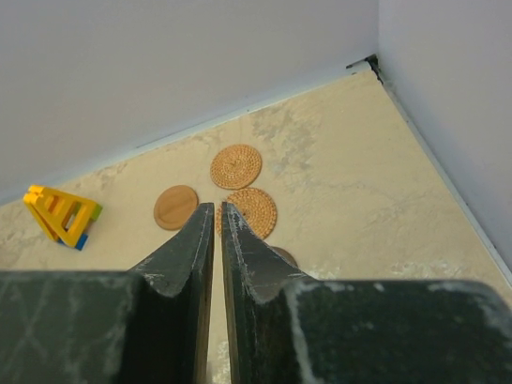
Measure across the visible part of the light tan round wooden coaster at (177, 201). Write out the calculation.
True size ≈ 8.8 cm
Edge pixels: (160, 225), (188, 186)
Apparent size = √((188 - 160)² + (225 - 186)²) = 48 px
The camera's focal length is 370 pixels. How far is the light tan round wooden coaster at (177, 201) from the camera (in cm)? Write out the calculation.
Depth = focal length × true size / apparent size = 370 × 8.8 / 48 = 67.8 cm
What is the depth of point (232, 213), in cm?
12.6
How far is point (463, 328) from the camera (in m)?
0.031
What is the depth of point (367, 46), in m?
0.720
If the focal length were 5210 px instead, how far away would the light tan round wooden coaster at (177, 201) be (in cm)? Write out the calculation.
Depth = focal length × true size / apparent size = 5210 × 8.8 / 48 = 955.2 cm
